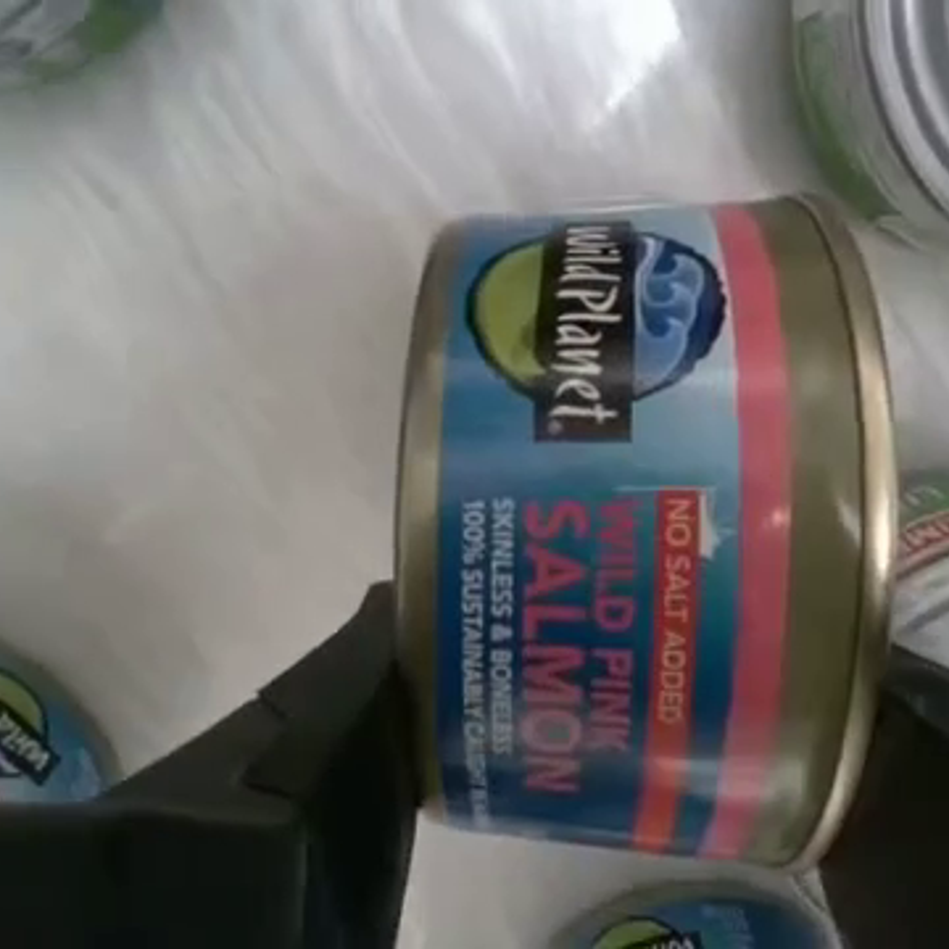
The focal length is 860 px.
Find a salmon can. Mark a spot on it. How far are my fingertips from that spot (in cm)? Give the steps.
Where the fingertips would meet: pixel (603, 626), depth: about 10.9 cm
Salmon can: pixel (644, 528), depth: about 7.5 cm
Forward = object depth - fingertip depth = 7.5 - 10.9 = -3.4 cm
Right of the fingertips: about 0.0 cm
Down from the fingertips: about -1.4 cm
Straight-line distance = sqrt(forward^2 + right^2 + down^2) = sqrt((-3.4)^2 + 0.0^2 + (-1.4)^2) = 3.7 cm
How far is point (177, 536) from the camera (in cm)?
16.1
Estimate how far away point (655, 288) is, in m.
0.082
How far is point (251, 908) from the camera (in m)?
0.053
